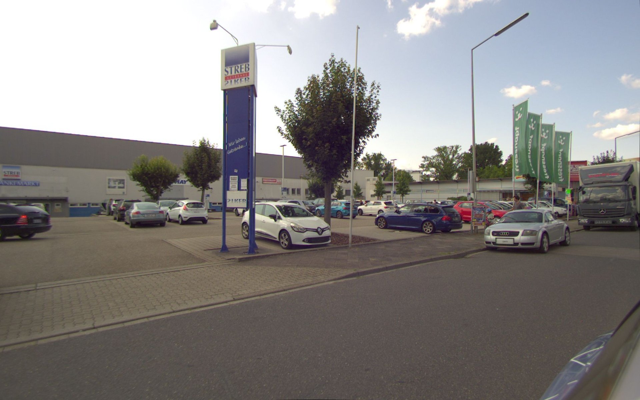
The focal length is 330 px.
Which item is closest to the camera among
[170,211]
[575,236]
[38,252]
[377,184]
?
[38,252]

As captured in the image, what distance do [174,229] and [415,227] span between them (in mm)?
12758

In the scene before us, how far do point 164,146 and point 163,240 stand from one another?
54214 millimetres

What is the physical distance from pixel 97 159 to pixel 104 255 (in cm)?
5443

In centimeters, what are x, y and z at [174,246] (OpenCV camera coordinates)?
(-468, 160, 1098)

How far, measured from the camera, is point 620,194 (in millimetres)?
17264

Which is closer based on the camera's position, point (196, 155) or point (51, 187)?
point (196, 155)

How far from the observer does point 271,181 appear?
74700 mm

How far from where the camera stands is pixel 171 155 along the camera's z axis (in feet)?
201

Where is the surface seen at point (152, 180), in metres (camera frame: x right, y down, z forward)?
(-18.54, -1.76, 37.69)

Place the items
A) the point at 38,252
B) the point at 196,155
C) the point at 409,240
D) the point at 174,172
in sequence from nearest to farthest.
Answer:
the point at 38,252
the point at 409,240
the point at 196,155
the point at 174,172

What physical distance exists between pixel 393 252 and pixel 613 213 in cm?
1509

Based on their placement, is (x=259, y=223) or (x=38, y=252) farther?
(x=259, y=223)

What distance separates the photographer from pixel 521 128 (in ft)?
60.6

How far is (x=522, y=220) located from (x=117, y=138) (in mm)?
60891

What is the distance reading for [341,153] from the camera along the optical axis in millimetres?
13926

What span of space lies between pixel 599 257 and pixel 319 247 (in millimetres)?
7727

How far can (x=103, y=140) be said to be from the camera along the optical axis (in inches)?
2151

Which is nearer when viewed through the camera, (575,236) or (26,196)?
(575,236)

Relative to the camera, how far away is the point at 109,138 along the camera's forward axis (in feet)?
181

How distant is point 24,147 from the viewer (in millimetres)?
48379

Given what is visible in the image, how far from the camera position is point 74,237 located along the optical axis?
1357cm

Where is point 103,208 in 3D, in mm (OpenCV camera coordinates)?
(-20227, 1099, 31528)
